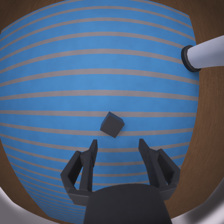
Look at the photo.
Determine whether the block near <112, 125> is positioned at a distance of less than 10 centimetres from the camera.
Answer:
No.
Determine whether the point at <52, 132> is positioned at a distance of less than 10 centimetres from the camera.
Answer:
No.
Determine whether the point at <133, 56> is positioned at a distance of less than 12 centimetres from the camera.
Answer:
No.
Determine whether the point at <121, 95> is positioned at a distance of less than 15 centimetres from the camera.
Answer:
No.
Determine whether the point at <158, 69> is positioned at a distance of less than 40 centimetres from the camera.
Answer:
Yes.
Determine whether the point at <25, 47> is positioned at a distance of less than 10 centimetres from the camera.
Answer:
No.
Tell me if the point at <53, 161> is nearer to the camera than 16 centimetres.
Answer:
No.
Looking at this photo, what's the depth of the point at <52, 41>? Reply in plain English.
Answer:
21.9 centimetres or so.
